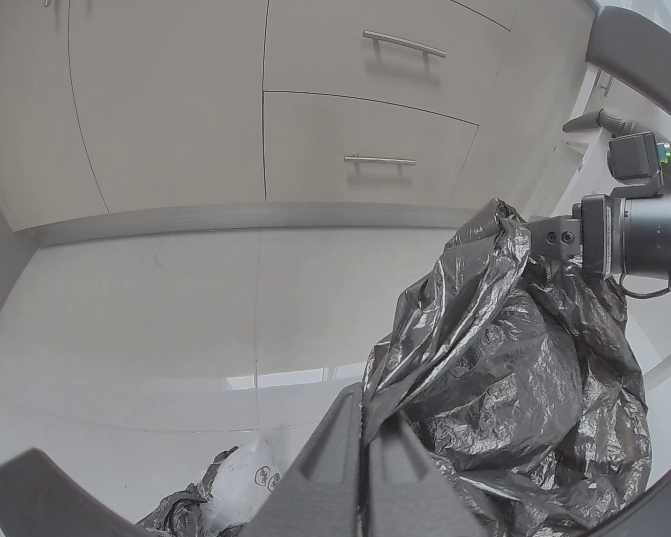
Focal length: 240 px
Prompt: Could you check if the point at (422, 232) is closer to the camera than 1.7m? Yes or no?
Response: Yes.

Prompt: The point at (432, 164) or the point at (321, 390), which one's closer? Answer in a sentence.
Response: The point at (321, 390) is in front.

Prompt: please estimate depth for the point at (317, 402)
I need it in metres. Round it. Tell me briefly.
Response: About 0.33m.

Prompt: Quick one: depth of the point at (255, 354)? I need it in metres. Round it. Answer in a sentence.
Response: The camera is 0.38m from the point at (255, 354).

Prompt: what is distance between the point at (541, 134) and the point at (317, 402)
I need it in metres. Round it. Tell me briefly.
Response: About 0.81m, straight-line.

